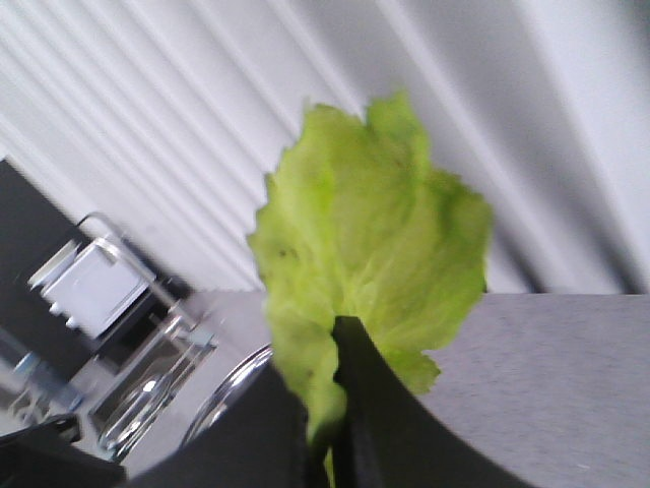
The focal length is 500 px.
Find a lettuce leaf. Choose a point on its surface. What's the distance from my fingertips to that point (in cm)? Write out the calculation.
Where the fingertips would meet: at (324, 354), depth ~ 12.0 cm
Lettuce leaf: at (371, 234), depth ~ 10.5 cm
Ahead = object depth - fingertip depth = 10.5 - 12.0 = -1.5 cm
Right of the fingertips ~ 1.0 cm
Down from the fingertips ~ -2.9 cm
Total distance = sqrt(ahead**2 + right**2 + down**2) = sqrt((-1.5)**2 + 1.0**2 + (-2.9)**2) = 3.4 cm
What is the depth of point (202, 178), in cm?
109.6
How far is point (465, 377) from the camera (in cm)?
64.1
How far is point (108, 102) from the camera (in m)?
1.12
